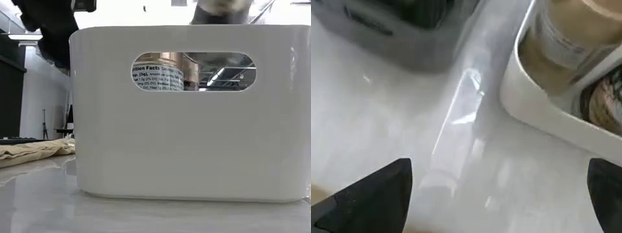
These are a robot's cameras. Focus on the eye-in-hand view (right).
Hey, is the hand aimed at the white tray @ (549, 111) to within about 0.02 meters? Reply YES or NO.
NO
How much more must the gripper move forward for its fingers to be level with the white tray @ (549, 111)?
0.100 meters
